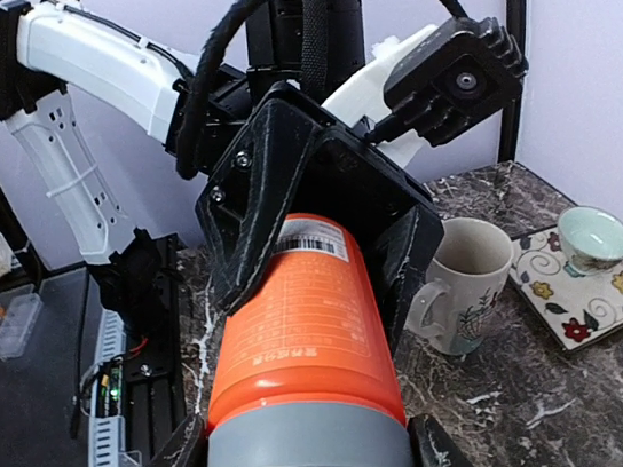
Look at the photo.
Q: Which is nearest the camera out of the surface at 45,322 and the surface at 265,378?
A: surface at 265,378
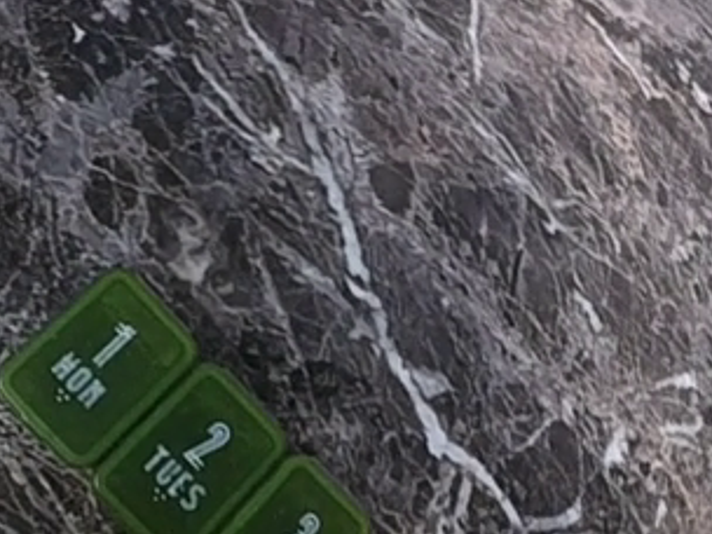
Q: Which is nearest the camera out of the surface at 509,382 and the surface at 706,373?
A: surface at 509,382
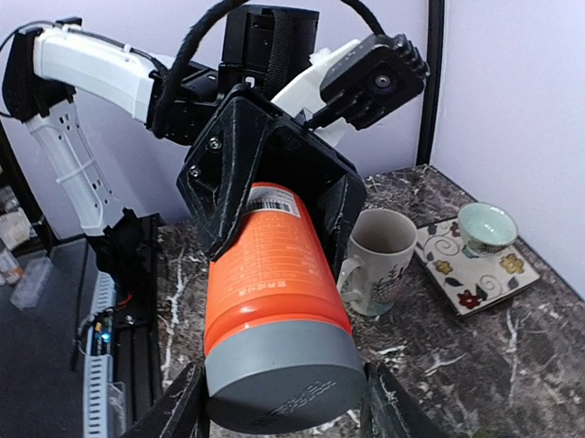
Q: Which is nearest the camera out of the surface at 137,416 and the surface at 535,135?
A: surface at 137,416
